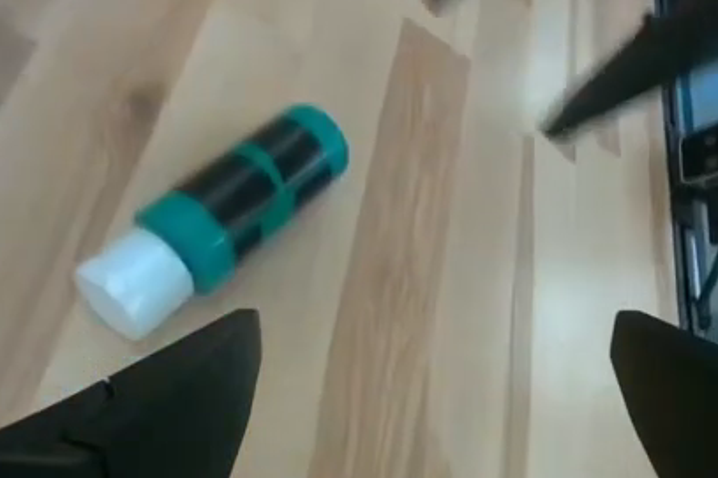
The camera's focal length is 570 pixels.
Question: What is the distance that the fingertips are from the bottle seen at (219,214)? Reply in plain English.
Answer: The bottle seen at (219,214) is located 9.8 cm from the end effector's fingertips.

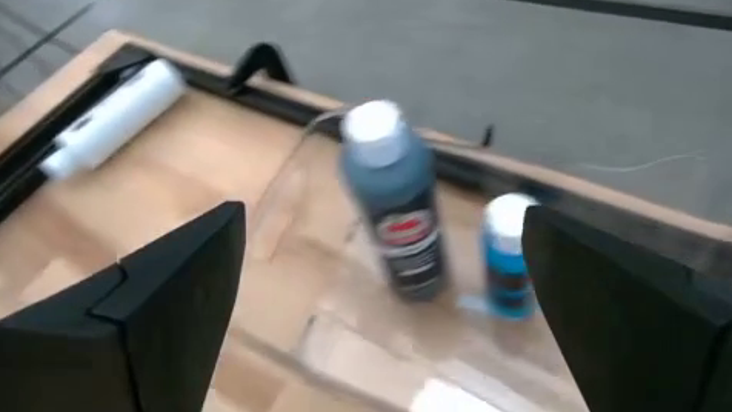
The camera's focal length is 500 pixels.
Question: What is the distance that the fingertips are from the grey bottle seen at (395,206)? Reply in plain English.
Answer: The grey bottle seen at (395,206) is located 16.2 cm from the end effector's fingertips.

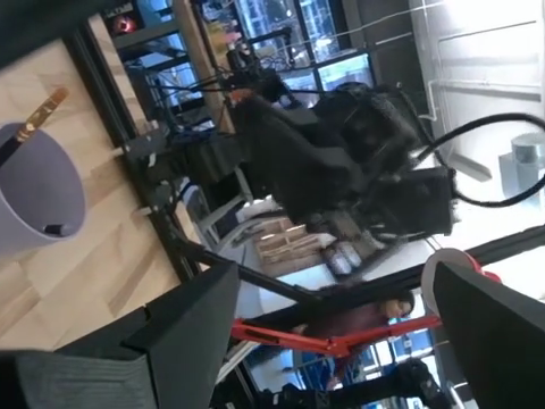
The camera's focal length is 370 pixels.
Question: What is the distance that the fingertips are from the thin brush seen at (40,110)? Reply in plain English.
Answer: The thin brush seen at (40,110) is located 22.3 cm from the end effector's fingertips.

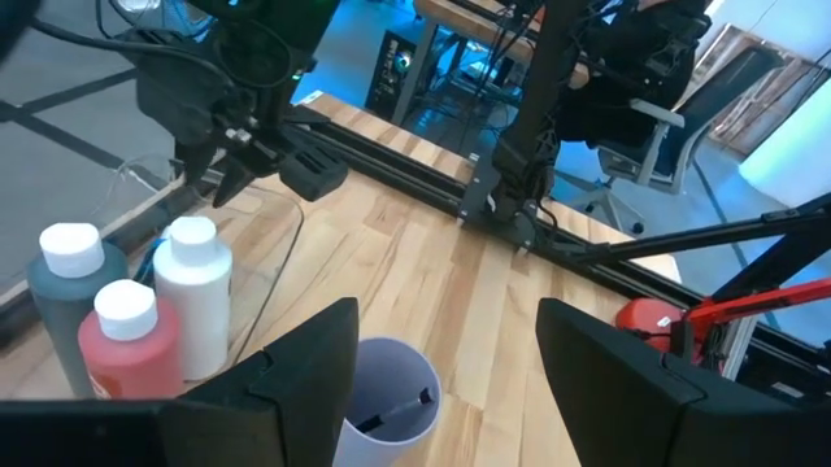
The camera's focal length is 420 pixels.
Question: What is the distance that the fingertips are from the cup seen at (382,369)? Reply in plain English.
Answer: The cup seen at (382,369) is located 22.5 cm from the end effector's fingertips.

